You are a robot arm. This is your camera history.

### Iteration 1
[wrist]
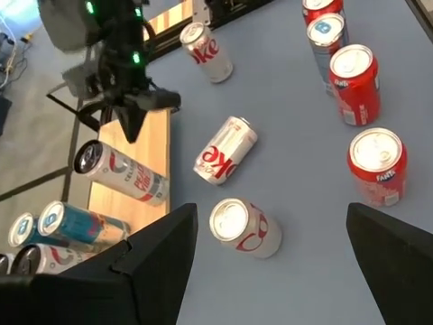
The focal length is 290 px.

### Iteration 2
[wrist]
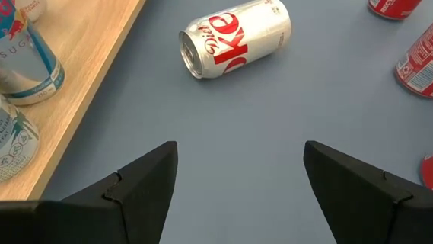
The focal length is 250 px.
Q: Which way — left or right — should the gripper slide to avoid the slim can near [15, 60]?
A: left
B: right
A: B
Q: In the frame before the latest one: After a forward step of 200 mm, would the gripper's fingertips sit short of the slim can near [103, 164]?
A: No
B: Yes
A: B
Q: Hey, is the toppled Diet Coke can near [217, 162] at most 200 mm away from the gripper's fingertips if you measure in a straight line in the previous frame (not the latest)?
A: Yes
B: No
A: B
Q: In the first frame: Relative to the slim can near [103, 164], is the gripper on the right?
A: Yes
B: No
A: A
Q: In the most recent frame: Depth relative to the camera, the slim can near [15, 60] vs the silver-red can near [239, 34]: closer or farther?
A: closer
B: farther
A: A
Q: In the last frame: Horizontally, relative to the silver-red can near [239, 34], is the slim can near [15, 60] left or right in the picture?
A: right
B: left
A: B
